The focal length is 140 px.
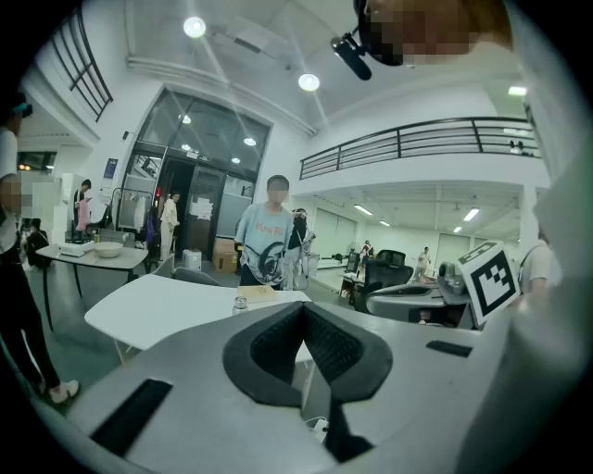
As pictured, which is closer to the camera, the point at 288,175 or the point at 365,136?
the point at 365,136

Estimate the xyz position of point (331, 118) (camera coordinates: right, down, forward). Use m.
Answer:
(0.976, -3.499, 3.440)

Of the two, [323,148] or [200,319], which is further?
[323,148]

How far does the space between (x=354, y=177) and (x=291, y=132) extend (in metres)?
2.696

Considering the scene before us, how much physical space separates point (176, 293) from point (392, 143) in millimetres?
3661

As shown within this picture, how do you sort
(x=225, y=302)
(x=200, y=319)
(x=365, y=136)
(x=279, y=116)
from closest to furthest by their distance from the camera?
(x=200, y=319) → (x=225, y=302) → (x=365, y=136) → (x=279, y=116)

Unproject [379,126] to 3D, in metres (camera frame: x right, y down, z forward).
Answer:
(1.781, -2.408, 2.373)

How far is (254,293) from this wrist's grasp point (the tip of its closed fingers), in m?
0.814

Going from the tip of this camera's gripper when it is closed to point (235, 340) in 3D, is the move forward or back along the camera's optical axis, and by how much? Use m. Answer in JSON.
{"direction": "back", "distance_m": 0.052}

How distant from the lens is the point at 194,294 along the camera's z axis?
66.5 cm

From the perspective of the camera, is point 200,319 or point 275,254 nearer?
point 200,319

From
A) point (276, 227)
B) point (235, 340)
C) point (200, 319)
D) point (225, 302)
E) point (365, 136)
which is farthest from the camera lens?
point (365, 136)

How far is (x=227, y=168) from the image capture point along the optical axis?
3.295 meters

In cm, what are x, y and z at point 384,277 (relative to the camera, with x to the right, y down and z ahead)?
(85.2, 42.3, 124.2)

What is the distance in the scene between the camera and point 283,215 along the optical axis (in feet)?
4.233

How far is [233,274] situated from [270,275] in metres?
2.153

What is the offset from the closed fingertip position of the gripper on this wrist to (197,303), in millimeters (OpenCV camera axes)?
(-541, 308, 493)

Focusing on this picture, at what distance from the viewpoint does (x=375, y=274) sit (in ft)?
4.162

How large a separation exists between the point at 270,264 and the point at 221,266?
224.2 centimetres

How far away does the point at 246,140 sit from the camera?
343.1 centimetres

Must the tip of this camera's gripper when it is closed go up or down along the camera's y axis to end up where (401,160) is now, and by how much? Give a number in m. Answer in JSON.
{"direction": "up", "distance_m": 1.379}

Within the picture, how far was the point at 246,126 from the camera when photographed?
3.310m

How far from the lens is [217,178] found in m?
3.215

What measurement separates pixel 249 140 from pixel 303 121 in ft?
5.714

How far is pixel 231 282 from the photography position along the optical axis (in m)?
2.511

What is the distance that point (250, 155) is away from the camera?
11.799 feet

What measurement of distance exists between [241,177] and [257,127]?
5.511 ft
